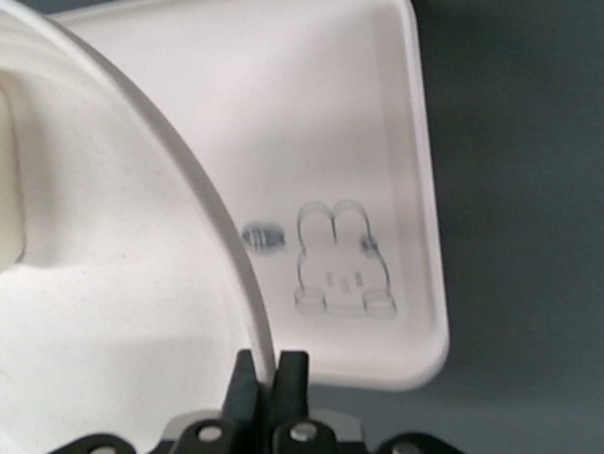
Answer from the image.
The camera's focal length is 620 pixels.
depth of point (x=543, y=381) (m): 0.32
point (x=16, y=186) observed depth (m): 0.18
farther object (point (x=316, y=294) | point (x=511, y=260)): point (x=316, y=294)
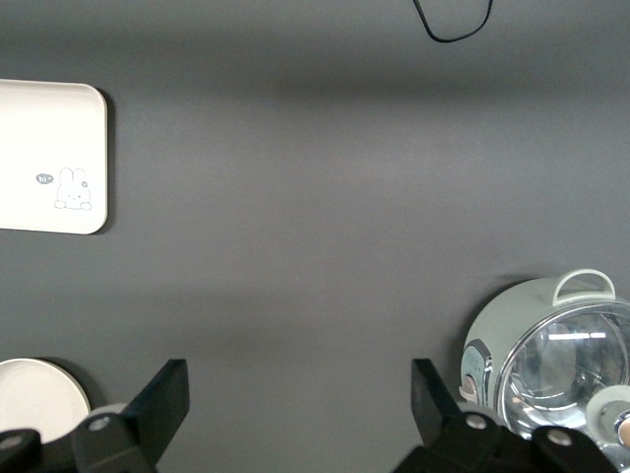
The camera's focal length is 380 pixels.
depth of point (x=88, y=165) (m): 0.58
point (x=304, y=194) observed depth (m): 0.57
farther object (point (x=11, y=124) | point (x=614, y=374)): point (x=11, y=124)
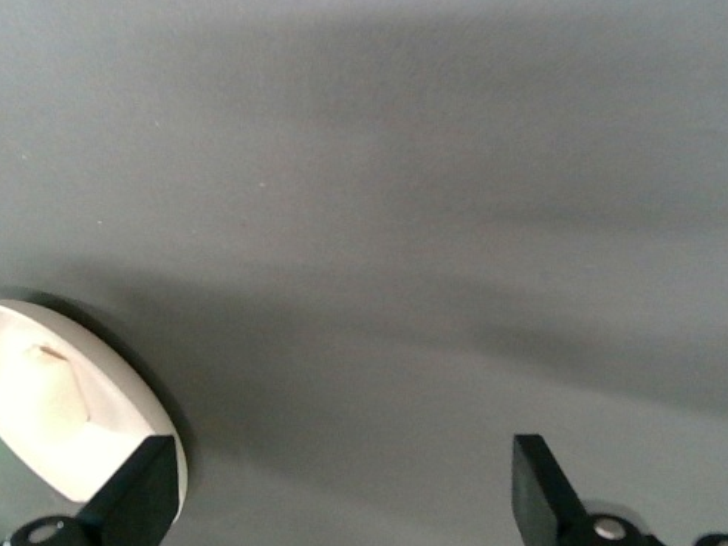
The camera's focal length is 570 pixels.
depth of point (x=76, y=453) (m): 0.43
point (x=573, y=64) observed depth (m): 0.16
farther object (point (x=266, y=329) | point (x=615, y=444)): point (x=266, y=329)
